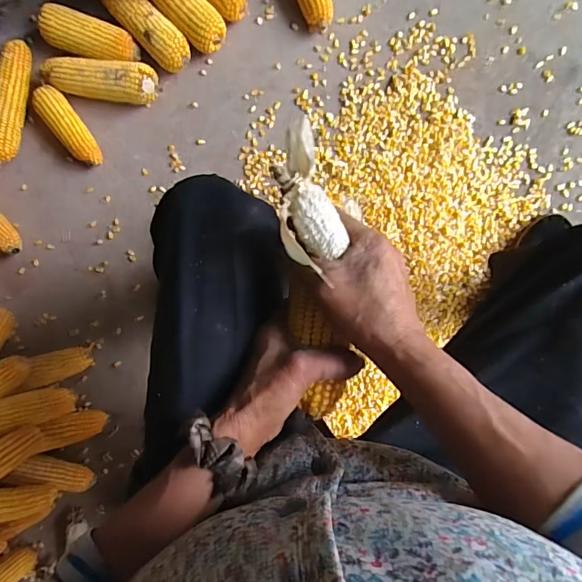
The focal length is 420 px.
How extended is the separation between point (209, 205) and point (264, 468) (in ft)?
0.70

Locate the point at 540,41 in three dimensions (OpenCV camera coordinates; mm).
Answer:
(434, -429, 826)

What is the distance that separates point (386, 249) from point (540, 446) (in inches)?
6.17

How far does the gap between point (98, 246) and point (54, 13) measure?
384mm

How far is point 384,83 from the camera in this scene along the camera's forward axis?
2.687ft

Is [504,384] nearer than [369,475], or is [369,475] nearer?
[369,475]

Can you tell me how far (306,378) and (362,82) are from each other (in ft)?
2.24

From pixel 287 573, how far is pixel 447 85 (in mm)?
864

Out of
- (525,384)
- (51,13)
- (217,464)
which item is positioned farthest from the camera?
(51,13)

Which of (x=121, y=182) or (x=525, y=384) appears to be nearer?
(x=525, y=384)

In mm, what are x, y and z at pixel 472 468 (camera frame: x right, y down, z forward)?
(117, 116, 269)

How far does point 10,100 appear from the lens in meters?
0.77

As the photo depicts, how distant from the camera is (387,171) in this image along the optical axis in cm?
80.8

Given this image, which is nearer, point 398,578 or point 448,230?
point 398,578

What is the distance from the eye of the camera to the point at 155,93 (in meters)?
0.77

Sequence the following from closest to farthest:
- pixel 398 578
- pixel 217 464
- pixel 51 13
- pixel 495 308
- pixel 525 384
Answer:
pixel 398 578, pixel 217 464, pixel 525 384, pixel 495 308, pixel 51 13

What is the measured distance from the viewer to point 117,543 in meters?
0.26

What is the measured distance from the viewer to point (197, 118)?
815 mm

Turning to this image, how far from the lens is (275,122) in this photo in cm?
81.6

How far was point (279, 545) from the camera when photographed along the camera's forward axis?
159 millimetres

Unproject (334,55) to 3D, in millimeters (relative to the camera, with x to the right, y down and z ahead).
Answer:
(75, -416, 822)

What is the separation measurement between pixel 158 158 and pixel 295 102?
27.3cm

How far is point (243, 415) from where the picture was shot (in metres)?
0.30
